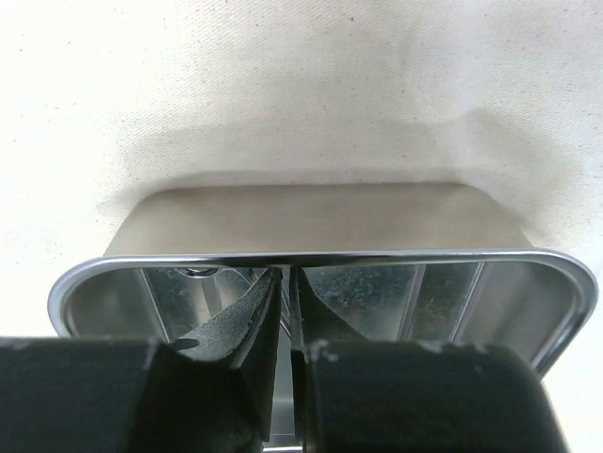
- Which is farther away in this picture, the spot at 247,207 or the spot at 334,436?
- The spot at 247,207
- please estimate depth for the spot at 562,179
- 0.132 meters
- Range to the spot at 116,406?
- 0.030 meters
